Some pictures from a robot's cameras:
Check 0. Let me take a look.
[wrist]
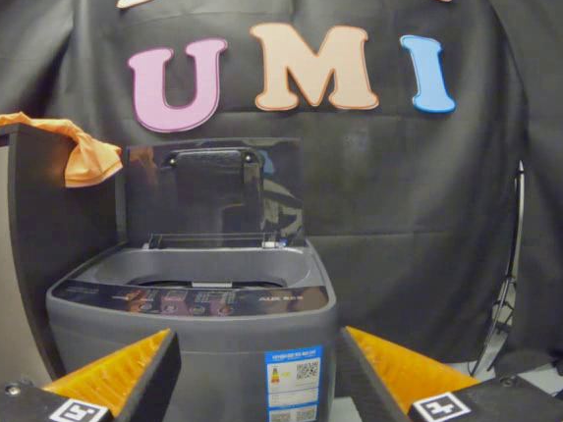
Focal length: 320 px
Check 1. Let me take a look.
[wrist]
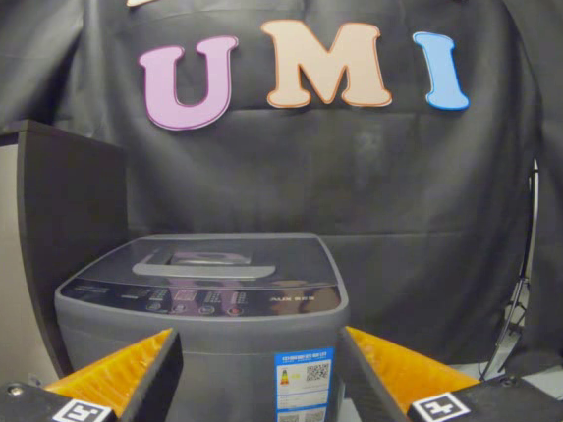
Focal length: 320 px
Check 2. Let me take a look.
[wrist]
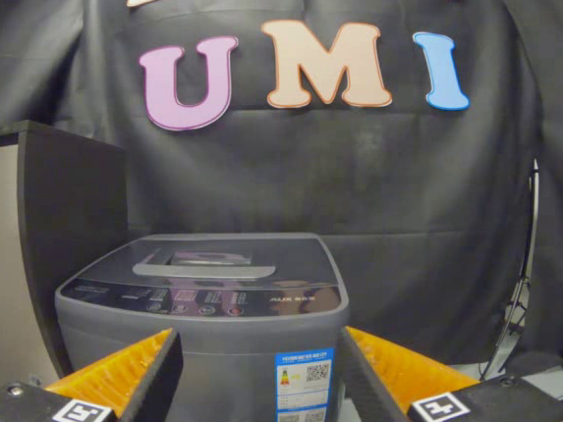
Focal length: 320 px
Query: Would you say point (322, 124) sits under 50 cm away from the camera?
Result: no
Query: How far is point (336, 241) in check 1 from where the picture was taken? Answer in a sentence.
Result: Measured from the camera, point (336, 241) in check 1 is 80.8 cm away.
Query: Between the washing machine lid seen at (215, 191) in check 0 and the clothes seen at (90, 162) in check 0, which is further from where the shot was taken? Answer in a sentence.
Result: Out of the clothes seen at (90, 162) in check 0 and the washing machine lid seen at (215, 191) in check 0, the one further from the camera is the washing machine lid.
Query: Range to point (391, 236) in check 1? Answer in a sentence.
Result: Point (391, 236) in check 1 lies at roughly 80.4 cm from the camera.
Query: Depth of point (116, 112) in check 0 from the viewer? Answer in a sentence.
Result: Judging by eye, point (116, 112) in check 0 is 79.6 cm from the camera.
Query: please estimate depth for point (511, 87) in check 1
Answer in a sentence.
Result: Along the camera's viewing axis, point (511, 87) in check 1 is 74.2 cm out.
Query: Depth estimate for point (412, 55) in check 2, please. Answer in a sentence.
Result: From where the picture was taken, point (412, 55) in check 2 is about 75.3 cm away.
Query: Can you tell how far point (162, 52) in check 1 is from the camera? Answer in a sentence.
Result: Point (162, 52) in check 1 sits 76.4 cm from the camera.
